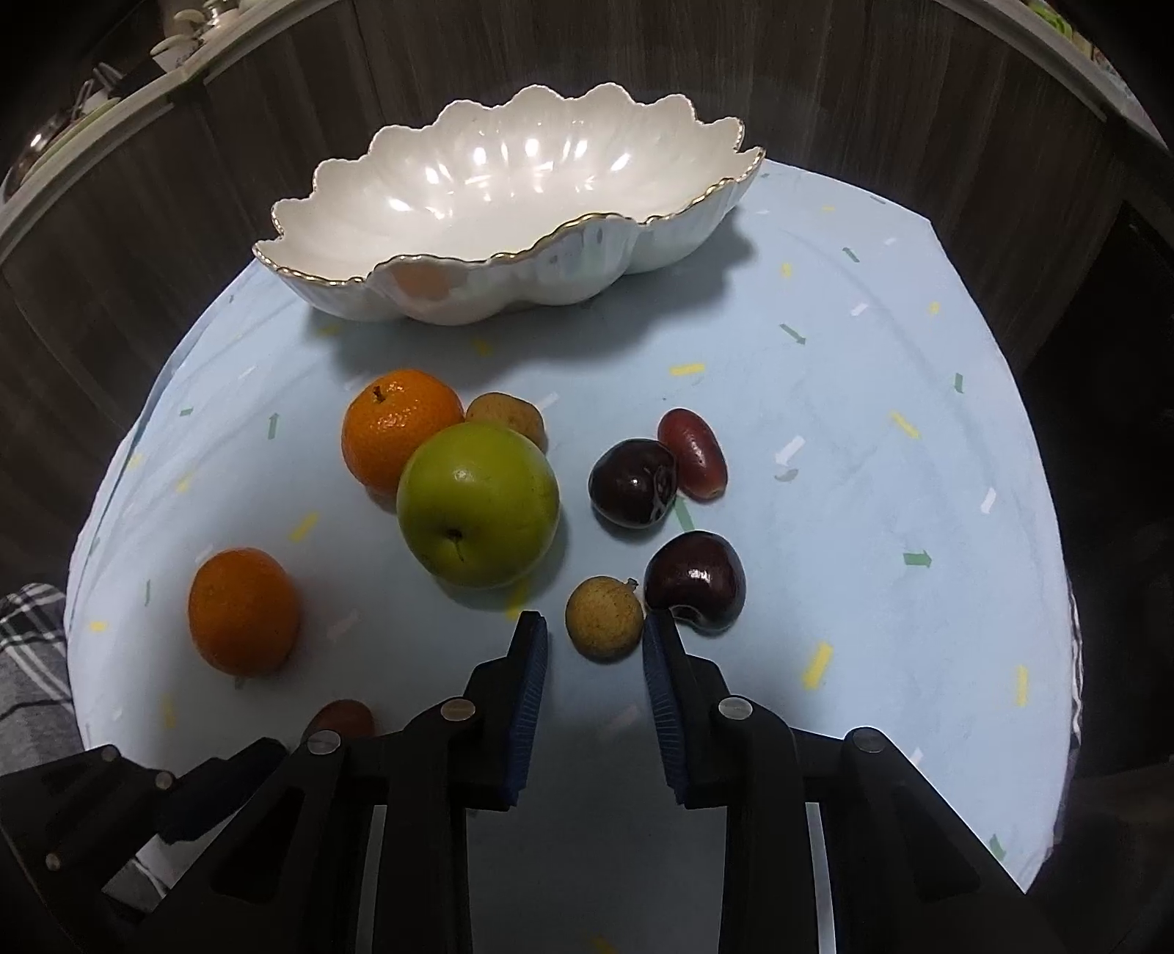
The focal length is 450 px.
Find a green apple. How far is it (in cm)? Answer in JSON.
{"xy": [478, 492], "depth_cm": 11.1}
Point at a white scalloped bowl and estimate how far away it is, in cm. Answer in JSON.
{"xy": [532, 200], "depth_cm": 25.7}
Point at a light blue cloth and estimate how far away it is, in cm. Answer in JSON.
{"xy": [915, 455], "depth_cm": 15.0}
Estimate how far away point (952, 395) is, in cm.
16.2
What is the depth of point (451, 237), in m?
0.238
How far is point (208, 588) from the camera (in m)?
0.105
